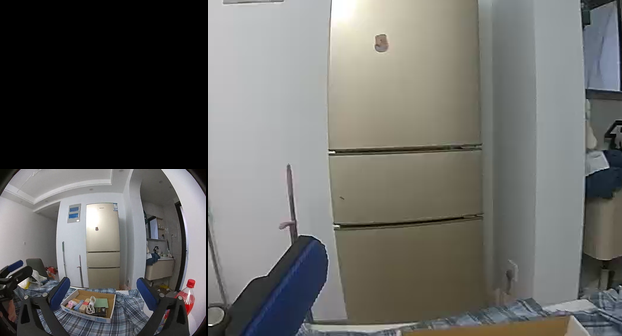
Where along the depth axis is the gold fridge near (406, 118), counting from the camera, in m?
1.21 m
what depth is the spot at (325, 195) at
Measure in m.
1.69 m
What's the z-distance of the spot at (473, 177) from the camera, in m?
1.27 m
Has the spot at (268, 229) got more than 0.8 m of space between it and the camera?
yes
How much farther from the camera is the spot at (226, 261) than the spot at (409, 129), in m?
0.42 m
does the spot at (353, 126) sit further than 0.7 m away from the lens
yes
